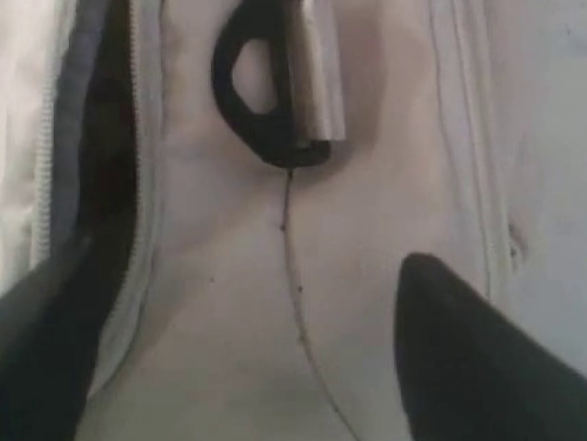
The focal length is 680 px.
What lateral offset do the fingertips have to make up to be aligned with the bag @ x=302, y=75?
right 1.6cm
